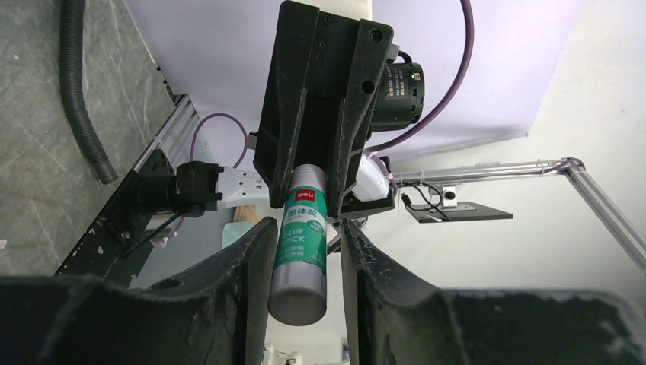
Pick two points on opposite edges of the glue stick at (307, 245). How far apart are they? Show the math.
True size ~ 1.8 cm
Opposite edges: (277, 245), (326, 245)
Apparent size = 326 - 277 = 49 px
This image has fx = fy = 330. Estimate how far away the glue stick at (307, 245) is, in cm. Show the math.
Distance = focal length * true size / apparent size = 330 * 1.8 / 49 = 12.1 cm
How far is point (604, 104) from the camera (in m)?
0.893
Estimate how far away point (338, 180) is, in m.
0.154
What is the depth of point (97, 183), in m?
0.486
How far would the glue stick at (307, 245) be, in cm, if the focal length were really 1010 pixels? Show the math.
Distance = focal length * true size / apparent size = 1010 * 1.8 / 49 = 37.1 cm
